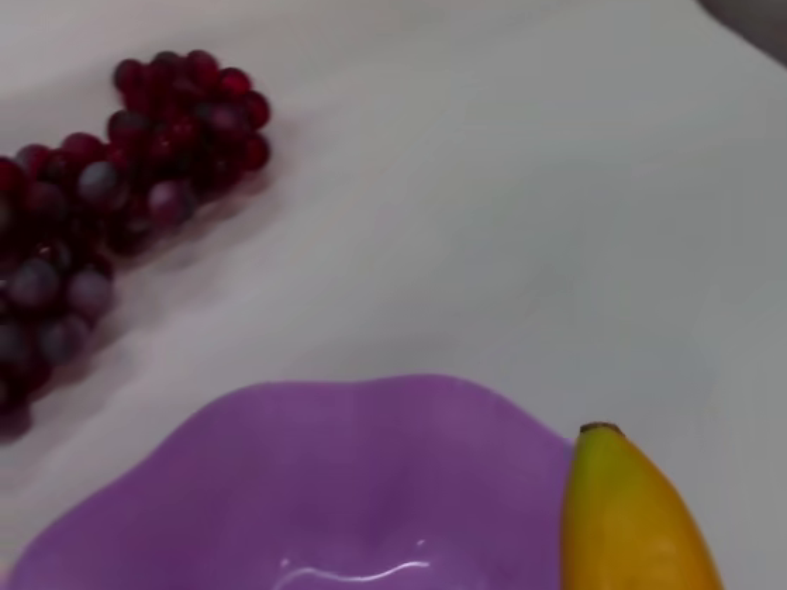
- Can I get the width of the grape at pixel [106, 193] (cm)?
- 1.9 cm.
- How far does the grape at pixel [106, 193] lie from the point of view of this shot (cm)?
- 33.6 cm.
- Judging from the image, how far is the plate at pixel [311, 483] from the grape at pixel [106, 193] (cm)?
- 14.3 cm.
- Depth of the plate at pixel [311, 483] from the viewer (cm)?
- 28.9 cm.
